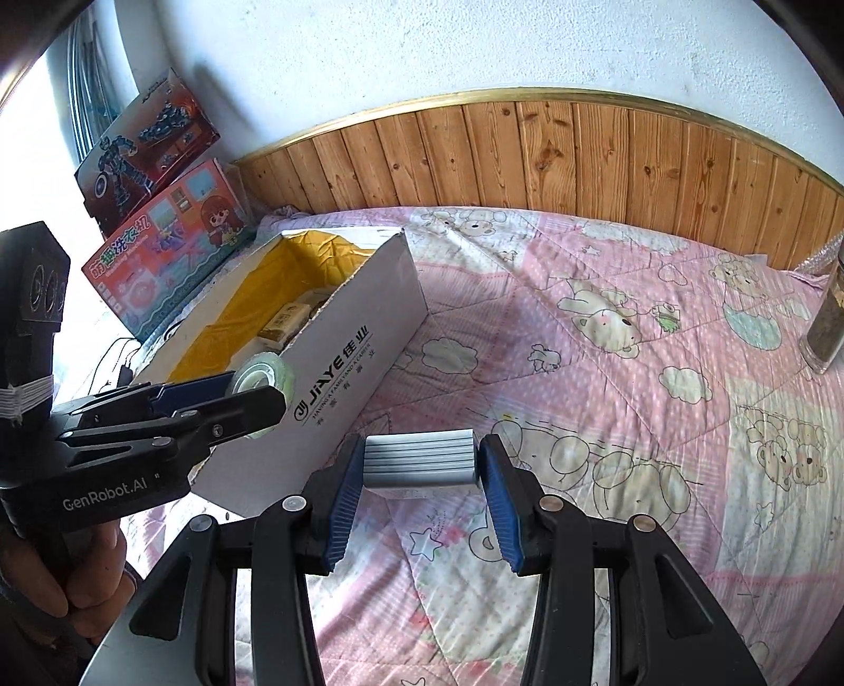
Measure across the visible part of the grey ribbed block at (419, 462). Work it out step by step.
Physical size ≈ 2.1 cm
Edge pixels: (419, 432), (420, 487)
Size in pixels = √((420 − 419)² + (487 − 432)²) = 55 px
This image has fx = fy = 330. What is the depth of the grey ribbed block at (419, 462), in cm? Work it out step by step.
Depth = focal length × physical size / size in pixels = 330 × 2.1 / 55 = 12.6 cm
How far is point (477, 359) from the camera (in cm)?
33.4
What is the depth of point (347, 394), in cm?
29.6
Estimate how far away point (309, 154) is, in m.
0.617
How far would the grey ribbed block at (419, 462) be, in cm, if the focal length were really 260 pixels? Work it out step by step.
Depth = focal length × physical size / size in pixels = 260 × 2.1 / 55 = 9.9 cm
